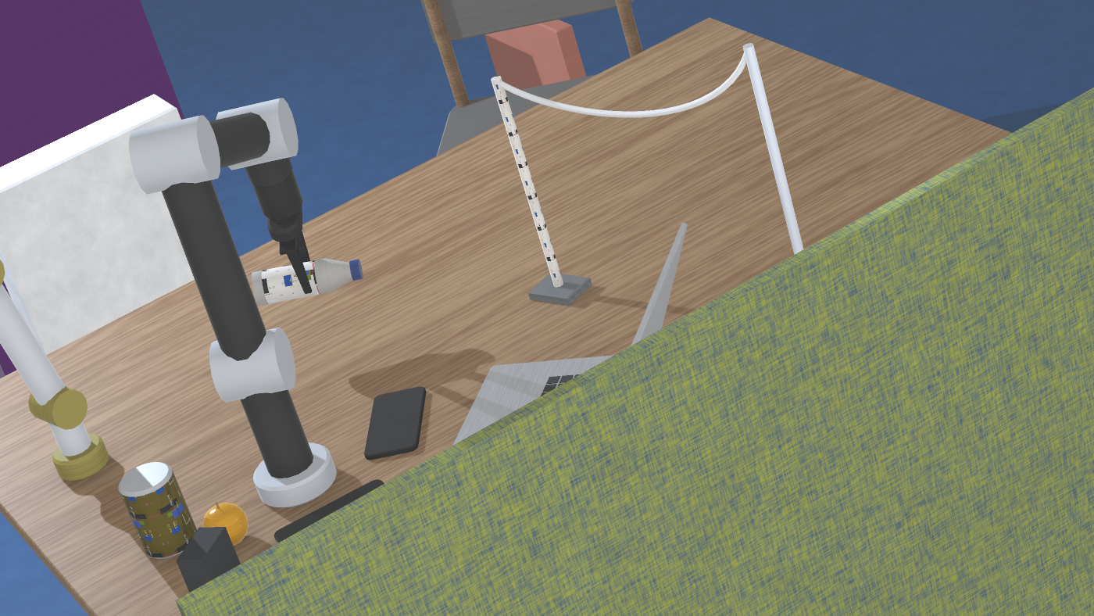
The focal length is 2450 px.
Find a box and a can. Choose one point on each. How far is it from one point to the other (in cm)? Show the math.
Box: pixel (207, 556), depth ≈ 307.9 cm
Can: pixel (157, 510), depth ≈ 318.4 cm
Gap in the image plane ≈ 9.4 cm
Depth gap = 318.4 − 307.9 = 10.5 cm
Straight-line distance = √(gap in the image plane² + depth gap²) = √(9.4² + 10.5²) = 14.1 cm
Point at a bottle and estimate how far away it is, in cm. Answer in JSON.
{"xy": [291, 285], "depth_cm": 353.4}
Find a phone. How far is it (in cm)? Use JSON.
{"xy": [395, 423], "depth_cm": 335.0}
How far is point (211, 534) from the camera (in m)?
3.114
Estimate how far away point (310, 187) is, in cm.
603.7
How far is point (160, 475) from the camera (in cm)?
319.2
